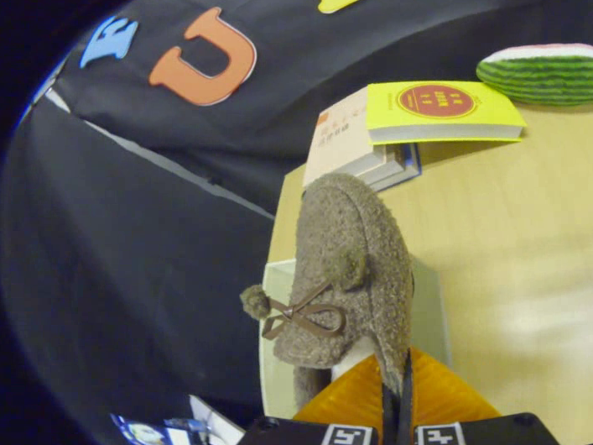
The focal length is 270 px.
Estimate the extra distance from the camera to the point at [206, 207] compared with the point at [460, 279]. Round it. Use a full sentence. The point at [206, 207] sits deeper in the scene than the point at [460, 279], by 65 cm.
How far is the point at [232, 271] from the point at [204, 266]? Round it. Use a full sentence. The real-world distance between the point at [232, 271] and the point at [204, 266] is approximately 11 cm.
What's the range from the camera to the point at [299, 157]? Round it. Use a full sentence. From the viewpoint of this photo, the point at [299, 157] is 90 cm away.
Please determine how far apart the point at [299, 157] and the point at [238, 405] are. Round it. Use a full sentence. The segment joining the point at [299, 157] and the point at [238, 405] has a length of 106 cm.
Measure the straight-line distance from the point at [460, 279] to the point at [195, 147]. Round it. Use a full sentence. Measured point to point, the point at [460, 279] and the point at [195, 147] are 92 cm apart.
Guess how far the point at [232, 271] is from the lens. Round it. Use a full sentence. The camera sees the point at [232, 271] at a depth of 100 cm.
